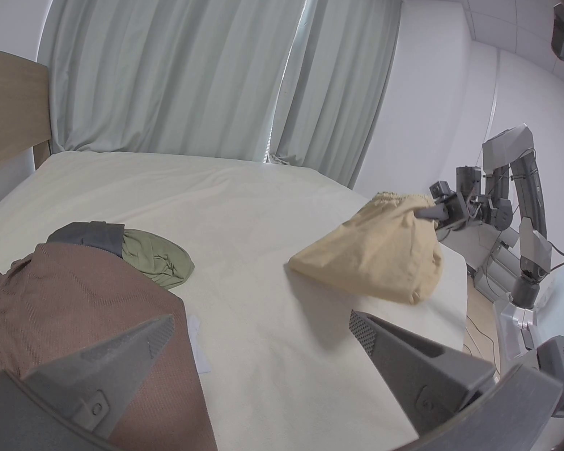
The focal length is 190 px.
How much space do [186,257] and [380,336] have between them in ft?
1.00

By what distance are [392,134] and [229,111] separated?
180.0cm

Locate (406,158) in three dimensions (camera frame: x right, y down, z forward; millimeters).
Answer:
(1397, -723, 1837)

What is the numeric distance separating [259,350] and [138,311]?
16.5 cm

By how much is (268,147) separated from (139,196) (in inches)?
44.96

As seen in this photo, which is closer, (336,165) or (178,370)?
(178,370)

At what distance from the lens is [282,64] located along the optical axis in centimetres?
106.6

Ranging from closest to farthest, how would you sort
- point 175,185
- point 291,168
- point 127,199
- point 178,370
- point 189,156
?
point 178,370 < point 127,199 < point 175,185 < point 189,156 < point 291,168

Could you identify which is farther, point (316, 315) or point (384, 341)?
point (316, 315)

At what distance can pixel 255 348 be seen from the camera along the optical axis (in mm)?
227

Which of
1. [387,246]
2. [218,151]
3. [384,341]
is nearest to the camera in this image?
[384,341]

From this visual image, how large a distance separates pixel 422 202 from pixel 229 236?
0.40m

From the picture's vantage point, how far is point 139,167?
63.9 cm

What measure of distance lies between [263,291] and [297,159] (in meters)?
1.51

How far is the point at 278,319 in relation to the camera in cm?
28.2

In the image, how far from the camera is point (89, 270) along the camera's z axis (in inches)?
6.58

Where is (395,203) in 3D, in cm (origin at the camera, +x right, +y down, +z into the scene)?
(19.3, -3.6, 29.4)

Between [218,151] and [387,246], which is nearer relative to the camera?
[387,246]

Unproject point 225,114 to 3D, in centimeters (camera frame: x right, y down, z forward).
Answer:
(-34.9, -72.5, 107.0)

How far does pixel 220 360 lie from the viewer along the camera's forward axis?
0.20 meters

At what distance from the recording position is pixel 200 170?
2.689 feet

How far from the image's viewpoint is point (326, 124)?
1.60 metres

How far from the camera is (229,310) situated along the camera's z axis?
0.27 metres
